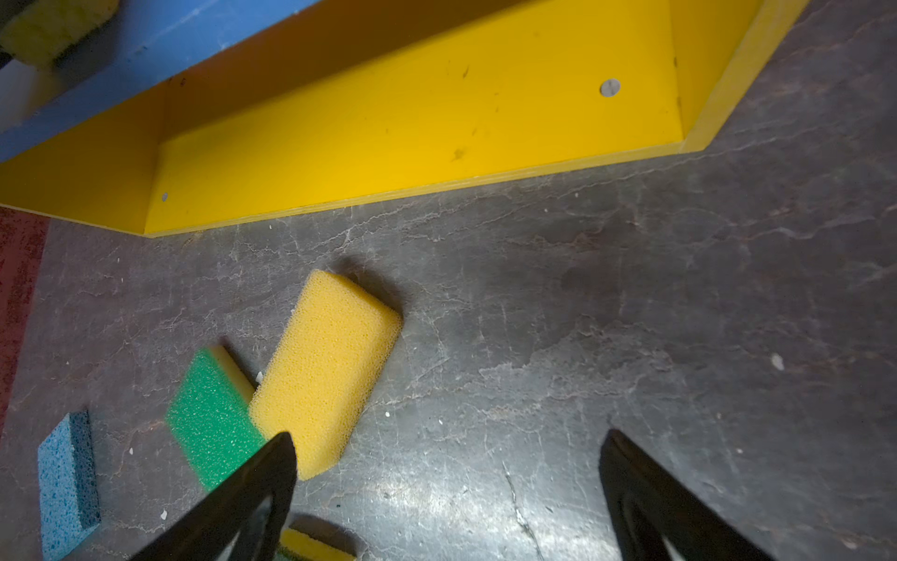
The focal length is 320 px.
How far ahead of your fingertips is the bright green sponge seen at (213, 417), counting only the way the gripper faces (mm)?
110 millimeters
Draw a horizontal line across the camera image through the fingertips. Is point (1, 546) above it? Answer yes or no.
no
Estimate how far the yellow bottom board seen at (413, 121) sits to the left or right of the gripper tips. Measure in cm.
2.3 centimeters left
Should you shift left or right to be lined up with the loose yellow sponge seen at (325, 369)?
left
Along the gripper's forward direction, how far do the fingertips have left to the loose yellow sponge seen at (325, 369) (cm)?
9.3 centimeters
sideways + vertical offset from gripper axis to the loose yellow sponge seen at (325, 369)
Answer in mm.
77 millimeters left / 54 millimeters down
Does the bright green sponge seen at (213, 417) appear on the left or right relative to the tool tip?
left
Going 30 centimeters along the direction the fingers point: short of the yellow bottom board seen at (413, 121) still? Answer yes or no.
no
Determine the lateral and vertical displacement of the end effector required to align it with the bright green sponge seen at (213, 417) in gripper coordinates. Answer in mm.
181 millimeters left / 115 millimeters down
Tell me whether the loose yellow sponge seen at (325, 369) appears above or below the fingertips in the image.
above
